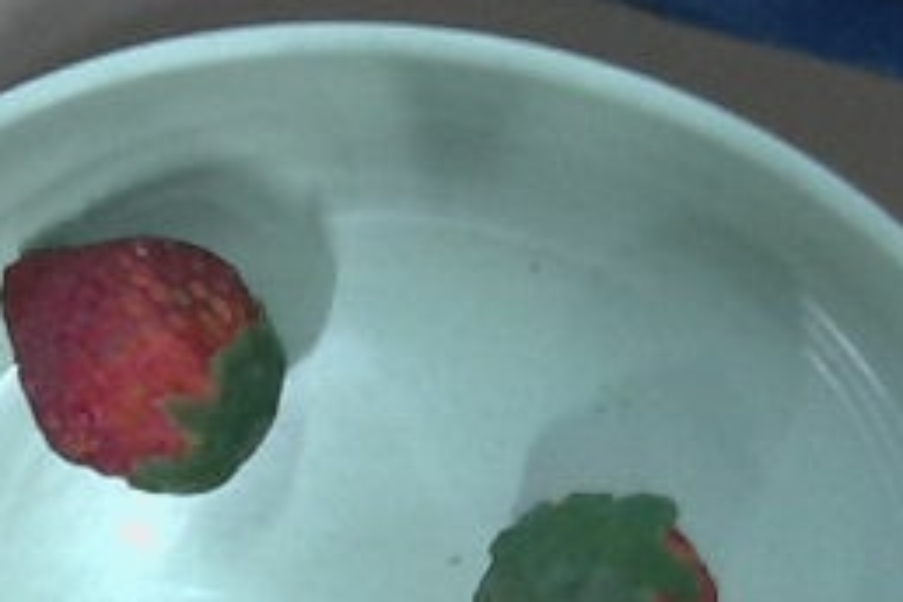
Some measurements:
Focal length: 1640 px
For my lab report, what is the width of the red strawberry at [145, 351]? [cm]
roughly 3.2 centimeters

